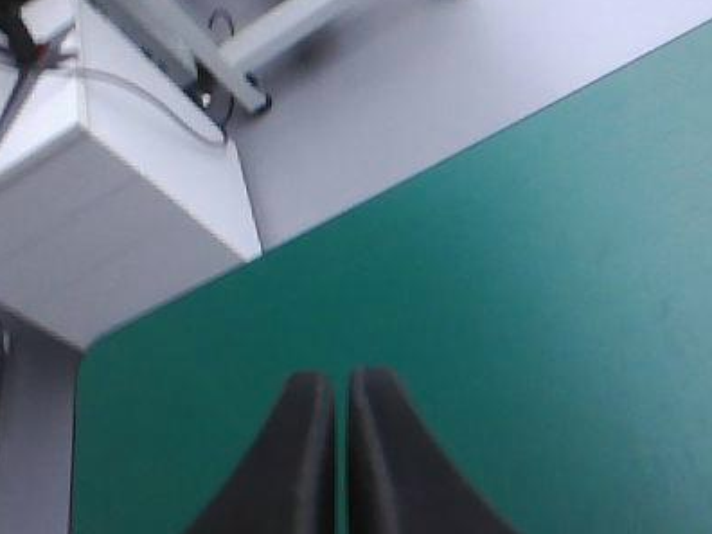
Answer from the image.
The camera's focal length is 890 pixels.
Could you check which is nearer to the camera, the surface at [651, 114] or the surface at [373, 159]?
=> the surface at [651, 114]
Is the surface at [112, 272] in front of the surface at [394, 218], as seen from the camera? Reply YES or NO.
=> NO
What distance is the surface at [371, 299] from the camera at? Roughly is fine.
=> 60 centimeters
